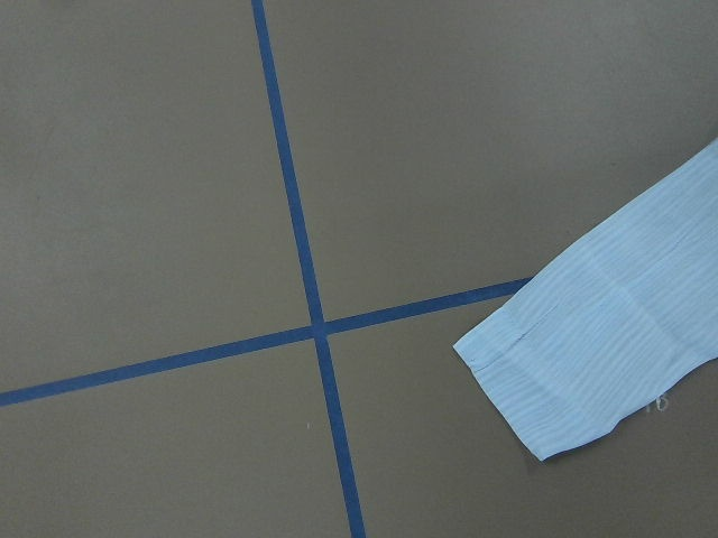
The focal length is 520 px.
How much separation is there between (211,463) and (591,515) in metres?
0.27

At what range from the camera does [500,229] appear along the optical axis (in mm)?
410

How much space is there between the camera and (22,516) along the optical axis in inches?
14.67

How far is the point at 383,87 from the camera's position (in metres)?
0.44

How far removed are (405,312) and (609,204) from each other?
0.602 feet

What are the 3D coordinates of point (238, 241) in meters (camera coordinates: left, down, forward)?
(0.097, -0.024, 0.416)

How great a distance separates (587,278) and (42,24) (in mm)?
521

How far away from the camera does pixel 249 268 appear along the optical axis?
1.346ft

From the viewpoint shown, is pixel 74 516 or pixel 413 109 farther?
pixel 413 109

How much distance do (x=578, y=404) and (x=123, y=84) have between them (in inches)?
17.78

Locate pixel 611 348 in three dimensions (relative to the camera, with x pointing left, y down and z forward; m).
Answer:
(-0.186, 0.056, 0.384)

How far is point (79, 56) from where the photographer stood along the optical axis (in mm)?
461

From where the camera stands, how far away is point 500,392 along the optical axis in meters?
0.38

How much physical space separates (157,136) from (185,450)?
256 mm

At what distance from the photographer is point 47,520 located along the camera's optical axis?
37.1 cm

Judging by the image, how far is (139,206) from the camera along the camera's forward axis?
42.6 centimetres

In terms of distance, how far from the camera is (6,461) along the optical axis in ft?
1.25

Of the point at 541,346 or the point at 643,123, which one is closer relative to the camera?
the point at 541,346

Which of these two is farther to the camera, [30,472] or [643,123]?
[643,123]

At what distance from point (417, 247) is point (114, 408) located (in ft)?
0.85

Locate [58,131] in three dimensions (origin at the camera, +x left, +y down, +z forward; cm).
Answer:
(25.7, -12.0, 44.4)
